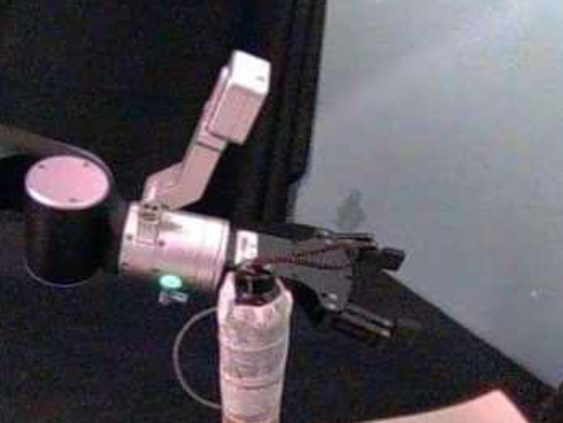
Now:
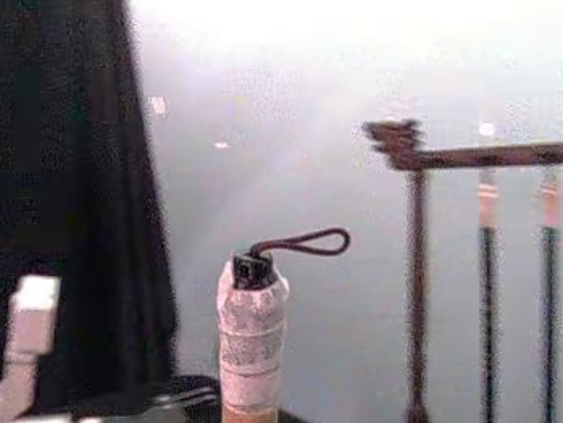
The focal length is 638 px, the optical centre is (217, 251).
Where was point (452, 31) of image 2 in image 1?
out of view
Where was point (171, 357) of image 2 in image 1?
[289, 207]
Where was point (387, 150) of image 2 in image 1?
out of view
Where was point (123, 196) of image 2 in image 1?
[287, 19]
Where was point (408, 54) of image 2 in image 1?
out of view
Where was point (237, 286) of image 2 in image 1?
moved
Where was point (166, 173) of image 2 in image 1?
[342, 4]
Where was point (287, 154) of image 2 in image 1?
[508, 4]
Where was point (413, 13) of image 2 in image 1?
out of view
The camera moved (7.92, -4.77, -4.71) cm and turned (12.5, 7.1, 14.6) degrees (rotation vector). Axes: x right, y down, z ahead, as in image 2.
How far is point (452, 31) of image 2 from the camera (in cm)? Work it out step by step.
In image 1: out of view, so can't triangulate
Depth: about 57.5 cm
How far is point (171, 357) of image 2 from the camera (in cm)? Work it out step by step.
In image 1: (289, 207)
Lens distortion: small
Corrected for the turn = (289, 207) rotated by (-12.5, -7.1, -14.6) degrees = (215, 339)
Parallax in x = 215 - 171 = 44 px
Pixels from centre = 215 - 217 = -2 px
Depth = (focal length * move right - pixels from centre * move ahead) / parallax = (638 * 7.92 - (-2) * (-4.71)) / 44 = (5052.96 - 9.42) / 44 = 5043.54 / 44 = 114.6 cm
